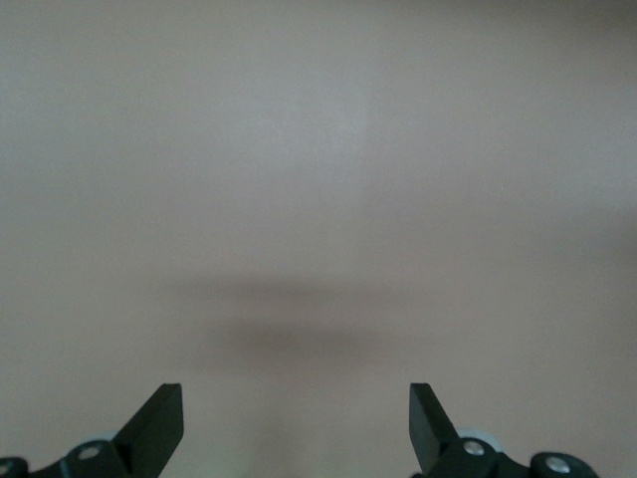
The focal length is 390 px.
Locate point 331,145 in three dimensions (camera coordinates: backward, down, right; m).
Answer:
(-0.580, -0.146, 0.016)

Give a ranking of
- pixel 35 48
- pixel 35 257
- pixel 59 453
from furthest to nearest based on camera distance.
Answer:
1. pixel 59 453
2. pixel 35 257
3. pixel 35 48

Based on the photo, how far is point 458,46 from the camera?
56.4 centimetres

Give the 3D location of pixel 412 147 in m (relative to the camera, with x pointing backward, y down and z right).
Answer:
(-0.584, -0.145, 0.138)

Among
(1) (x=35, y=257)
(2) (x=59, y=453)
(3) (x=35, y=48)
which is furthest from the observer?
(2) (x=59, y=453)

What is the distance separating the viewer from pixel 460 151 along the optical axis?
1.927ft

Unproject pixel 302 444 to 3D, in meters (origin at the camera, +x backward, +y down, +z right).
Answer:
(-0.651, 0.342, -0.033)

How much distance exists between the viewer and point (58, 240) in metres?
0.587

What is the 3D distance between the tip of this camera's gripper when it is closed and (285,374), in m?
0.494

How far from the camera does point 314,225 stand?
59.7 centimetres

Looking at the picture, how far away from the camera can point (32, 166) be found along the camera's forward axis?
0.569 meters

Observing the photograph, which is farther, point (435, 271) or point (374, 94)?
point (435, 271)

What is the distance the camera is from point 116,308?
0.606m

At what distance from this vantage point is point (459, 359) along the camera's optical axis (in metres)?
0.638

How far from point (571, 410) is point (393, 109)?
1.946 ft

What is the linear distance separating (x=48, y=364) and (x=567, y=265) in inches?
33.66

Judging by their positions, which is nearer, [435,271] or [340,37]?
[340,37]

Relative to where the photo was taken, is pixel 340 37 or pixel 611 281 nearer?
pixel 340 37

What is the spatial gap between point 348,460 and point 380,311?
10.69 inches

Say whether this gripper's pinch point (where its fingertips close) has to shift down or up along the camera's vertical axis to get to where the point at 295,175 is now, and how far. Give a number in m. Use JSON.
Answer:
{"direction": "up", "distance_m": 0.164}

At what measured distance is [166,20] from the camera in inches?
21.47

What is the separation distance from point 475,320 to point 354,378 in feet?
0.721

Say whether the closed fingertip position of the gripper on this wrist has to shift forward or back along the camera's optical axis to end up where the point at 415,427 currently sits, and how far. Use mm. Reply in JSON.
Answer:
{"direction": "back", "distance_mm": 27}

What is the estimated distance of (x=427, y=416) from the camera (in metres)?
0.123

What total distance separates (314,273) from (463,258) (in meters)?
0.239

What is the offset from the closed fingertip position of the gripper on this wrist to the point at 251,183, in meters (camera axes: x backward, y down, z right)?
(-0.420, -0.152, -0.096)

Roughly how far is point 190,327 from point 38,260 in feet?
0.831
